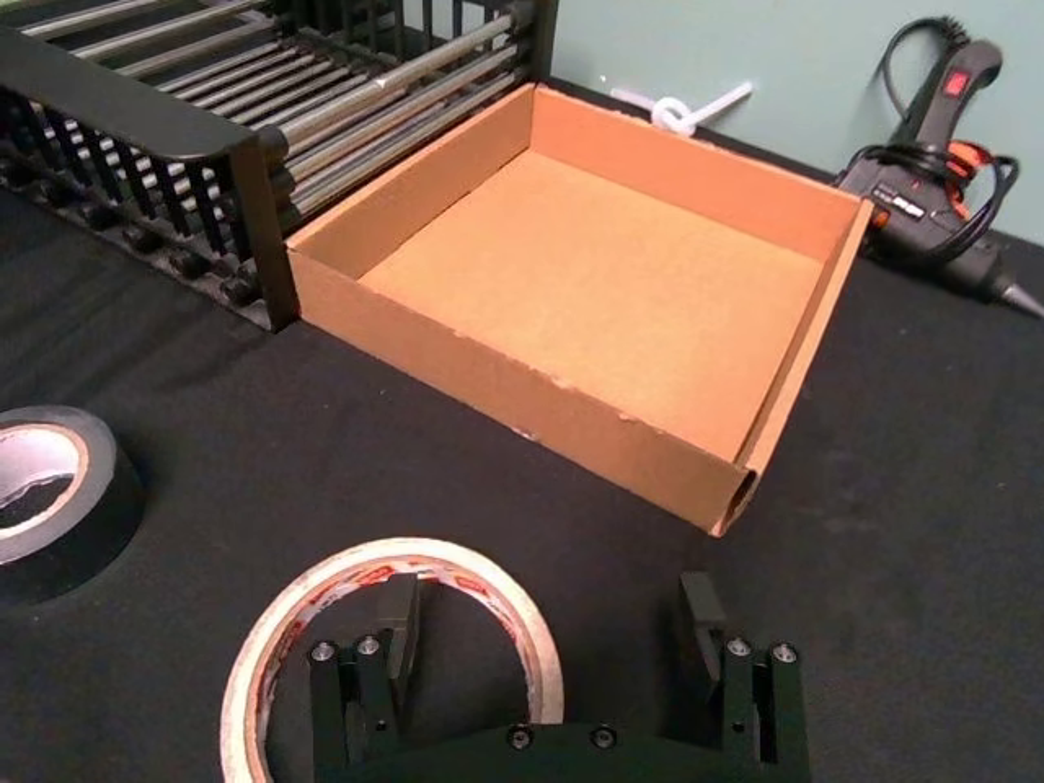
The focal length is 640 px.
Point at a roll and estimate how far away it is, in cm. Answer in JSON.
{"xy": [70, 488], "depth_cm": 19.2}
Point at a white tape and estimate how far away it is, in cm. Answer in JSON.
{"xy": [436, 561], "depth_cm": 20.4}
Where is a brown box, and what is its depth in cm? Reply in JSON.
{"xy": [617, 284], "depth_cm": 31.5}
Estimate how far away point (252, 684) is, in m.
0.173
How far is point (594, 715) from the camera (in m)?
0.184
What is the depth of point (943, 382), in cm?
28.8
